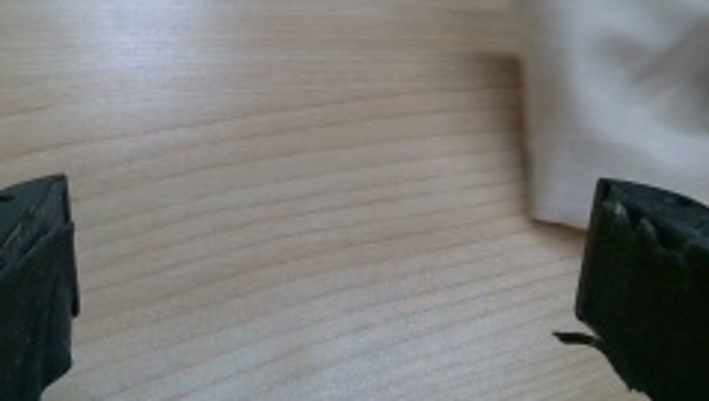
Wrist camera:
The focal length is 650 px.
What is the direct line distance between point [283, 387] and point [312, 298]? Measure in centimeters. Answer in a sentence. Point [312, 298] lies at a distance from point [283, 387] of about 2.2 centimeters.
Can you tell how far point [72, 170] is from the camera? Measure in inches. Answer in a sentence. Point [72, 170] is at a depth of 5.5 inches.
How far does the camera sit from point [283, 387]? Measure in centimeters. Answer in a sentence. In this image, the depth of point [283, 387] is roughly 12.6 centimeters.
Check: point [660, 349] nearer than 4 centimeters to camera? No
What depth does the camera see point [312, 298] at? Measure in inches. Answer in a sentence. Looking through the camera, point [312, 298] is about 5.6 inches away.
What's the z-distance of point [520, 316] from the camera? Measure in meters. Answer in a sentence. Point [520, 316] has a depth from the camera of 0.160 meters.
